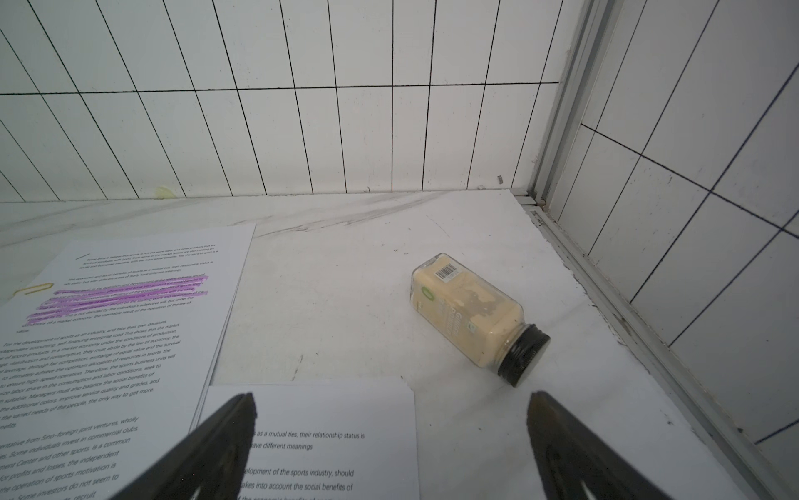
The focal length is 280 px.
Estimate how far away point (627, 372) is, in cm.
22.3
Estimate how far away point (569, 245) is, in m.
0.364
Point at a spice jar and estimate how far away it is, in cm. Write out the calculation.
Position in the image: (472, 313)
Endpoints: (452, 343), (499, 290)
Apparent span = sqrt((499 - 452)**2 + (343 - 290)**2) = 71 px
True span ~ 5.3 cm
Depth = focal length * true span / apparent span = 280 * 5.3 / 71 = 20.9 cm
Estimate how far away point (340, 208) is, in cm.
41.5
